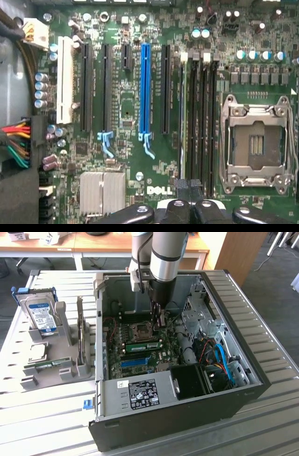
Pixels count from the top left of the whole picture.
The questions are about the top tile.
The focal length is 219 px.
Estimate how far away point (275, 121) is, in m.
0.221
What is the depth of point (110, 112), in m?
0.227
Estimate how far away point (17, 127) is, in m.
0.194
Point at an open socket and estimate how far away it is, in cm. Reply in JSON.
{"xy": [257, 143], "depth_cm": 22.7}
